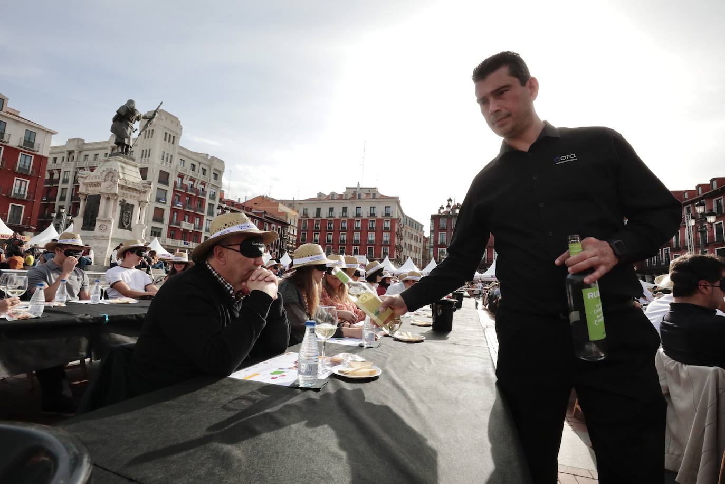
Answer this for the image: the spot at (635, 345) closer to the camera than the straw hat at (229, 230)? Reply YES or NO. YES.
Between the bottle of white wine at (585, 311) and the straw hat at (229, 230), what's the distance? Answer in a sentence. A straight line from the bottle of white wine at (585, 311) to the straw hat at (229, 230) would be 115.8 cm long.
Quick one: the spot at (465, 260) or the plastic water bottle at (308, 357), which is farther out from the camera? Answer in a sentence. Depth comparison of the plastic water bottle at (308, 357) and the spot at (465, 260): the farther is the spot at (465, 260).
